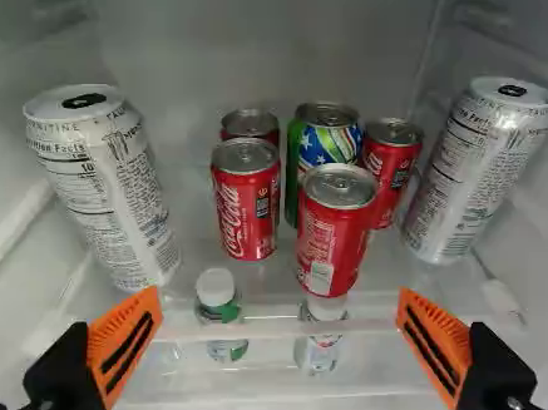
Grasp planning: width of the foremost red soda can? -> 0.053 m
how long is the foremost red soda can actually, not in the image -> 0.113 m
